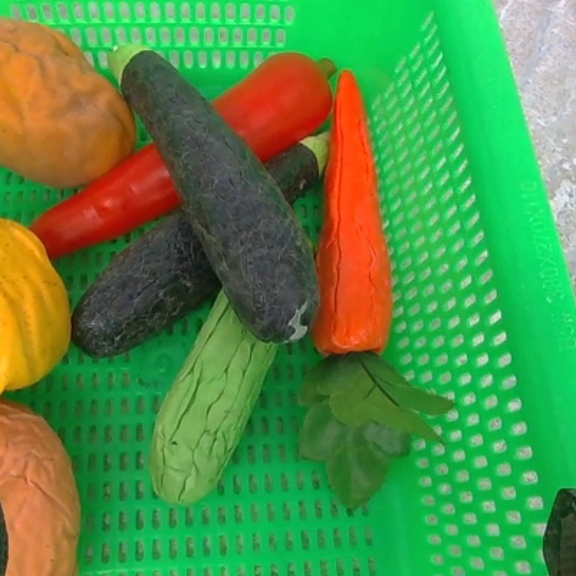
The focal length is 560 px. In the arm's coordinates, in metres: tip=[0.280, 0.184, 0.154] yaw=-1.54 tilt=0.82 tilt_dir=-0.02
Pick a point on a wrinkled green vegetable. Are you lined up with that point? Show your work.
Wrinkled green vegetable: at (208, 404)
Spot straight below the gripper: (256, 530)
Offset right in the picture ≈ -0.019 m
Offset up in the picture ≈ 0.044 m
Picture right, in the arm's axes = (cos(yaw), sin(yaw)) = (cos(-1.54), sin(-1.54)) = (0.031, -1.000)
Picture up, in the arm's axes = (-sin(yaw), cos(yaw)) = (1.000, 0.031)
Move = offset right × picture right + offset up × picture up = -0.019 × (0.031, -1.000) + 0.044 × (1.000, 0.031) = (0.043, 0.020) m
Goal = tip + move = (0.280, 0.184) + (0.043, 0.020) = (0.323, 0.204) m
Distance to move = √(0.043² + 0.020²) = 0.047 m
Lined up (within 0.02 m)? 0.047 ≥ 0.02, so no
